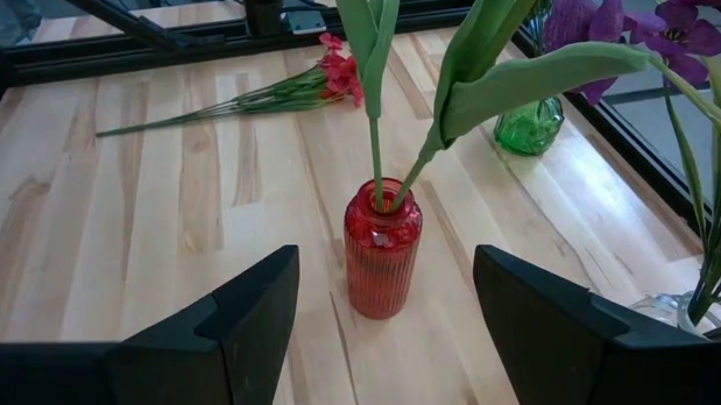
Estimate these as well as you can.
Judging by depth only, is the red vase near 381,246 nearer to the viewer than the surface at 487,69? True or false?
false
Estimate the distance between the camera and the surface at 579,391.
about 66 millimeters
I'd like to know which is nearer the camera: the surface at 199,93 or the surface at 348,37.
the surface at 348,37
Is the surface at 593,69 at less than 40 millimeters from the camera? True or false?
false
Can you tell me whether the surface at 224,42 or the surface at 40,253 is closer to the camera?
the surface at 40,253
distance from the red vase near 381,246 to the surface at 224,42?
about 454 millimeters
